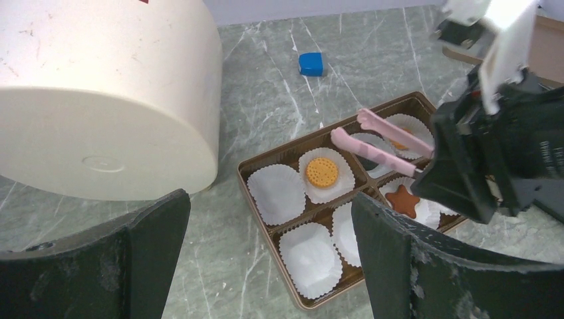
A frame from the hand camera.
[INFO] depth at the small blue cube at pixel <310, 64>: 52.0 cm.
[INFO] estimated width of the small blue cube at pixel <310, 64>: 4.6 cm.
